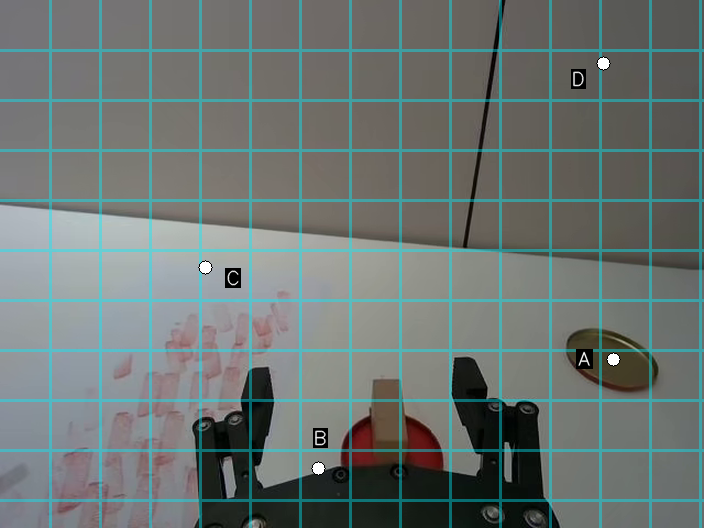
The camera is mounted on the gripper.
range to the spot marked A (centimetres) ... 34.7
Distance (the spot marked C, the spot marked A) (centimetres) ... 38.6
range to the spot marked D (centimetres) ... 36.7
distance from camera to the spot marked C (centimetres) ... 45.2
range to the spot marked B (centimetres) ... 27.7
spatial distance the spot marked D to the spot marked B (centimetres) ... 39.6
